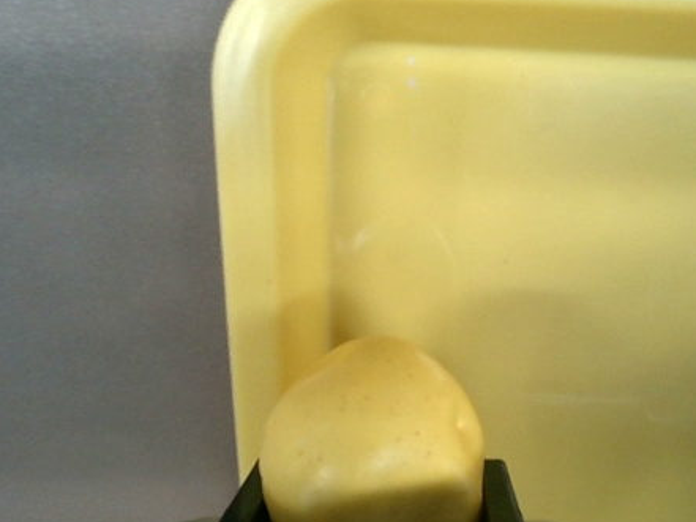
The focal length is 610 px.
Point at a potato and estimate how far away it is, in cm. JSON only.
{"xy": [368, 477], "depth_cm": 11.9}
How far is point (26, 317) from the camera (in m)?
0.20
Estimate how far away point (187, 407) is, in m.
0.21
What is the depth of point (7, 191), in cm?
18.3
